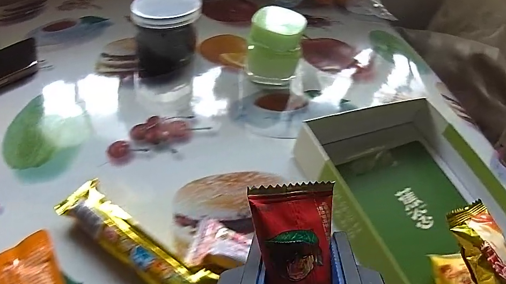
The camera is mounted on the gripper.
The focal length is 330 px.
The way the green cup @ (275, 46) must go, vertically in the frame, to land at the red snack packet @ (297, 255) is down.
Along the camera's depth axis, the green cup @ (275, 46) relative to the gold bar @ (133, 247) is farther.
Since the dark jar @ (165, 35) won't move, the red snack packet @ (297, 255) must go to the left in the image to meet it.
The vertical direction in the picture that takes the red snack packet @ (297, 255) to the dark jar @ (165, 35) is up.
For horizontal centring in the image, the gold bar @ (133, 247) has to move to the right.
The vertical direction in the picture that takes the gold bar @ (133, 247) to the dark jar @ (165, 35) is up.
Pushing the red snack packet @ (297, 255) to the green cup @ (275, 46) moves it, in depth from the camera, farther
